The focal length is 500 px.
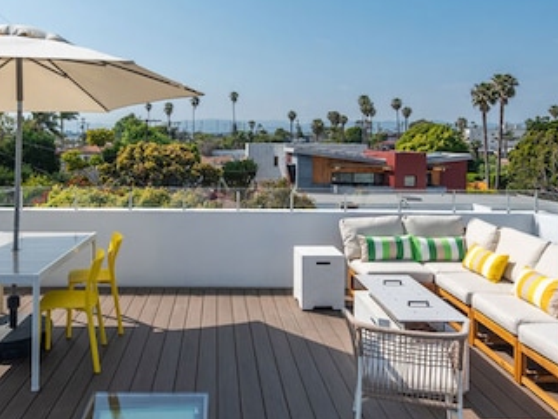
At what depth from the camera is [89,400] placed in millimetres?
3171

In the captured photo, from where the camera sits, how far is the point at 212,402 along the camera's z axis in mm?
3251

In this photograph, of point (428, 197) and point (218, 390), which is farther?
point (428, 197)

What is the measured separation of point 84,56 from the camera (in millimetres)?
2855

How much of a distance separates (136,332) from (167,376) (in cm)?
91

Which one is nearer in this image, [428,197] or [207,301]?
[207,301]

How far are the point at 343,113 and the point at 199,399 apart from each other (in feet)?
214

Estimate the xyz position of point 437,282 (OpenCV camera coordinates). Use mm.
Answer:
(1442, 655, 5005)

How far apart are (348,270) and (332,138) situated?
60748mm

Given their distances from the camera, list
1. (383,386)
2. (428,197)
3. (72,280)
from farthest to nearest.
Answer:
(428,197) → (72,280) → (383,386)

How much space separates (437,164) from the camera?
3588 centimetres

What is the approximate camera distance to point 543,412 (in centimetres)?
349

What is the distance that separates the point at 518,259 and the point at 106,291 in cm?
410

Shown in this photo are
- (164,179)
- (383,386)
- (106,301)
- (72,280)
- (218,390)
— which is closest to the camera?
(383,386)

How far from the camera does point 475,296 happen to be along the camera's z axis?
4.38 meters

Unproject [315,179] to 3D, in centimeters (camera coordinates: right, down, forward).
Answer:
(212, -190, 3137)

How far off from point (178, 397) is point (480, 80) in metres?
35.6

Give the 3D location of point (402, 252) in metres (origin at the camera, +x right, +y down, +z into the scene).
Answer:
(1.23, 0.42, 5.42)

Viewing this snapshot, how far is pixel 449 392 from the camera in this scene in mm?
2594

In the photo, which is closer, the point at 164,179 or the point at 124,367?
the point at 124,367

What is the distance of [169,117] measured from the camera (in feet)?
250

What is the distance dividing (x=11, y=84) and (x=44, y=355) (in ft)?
7.57

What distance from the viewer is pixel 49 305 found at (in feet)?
11.6
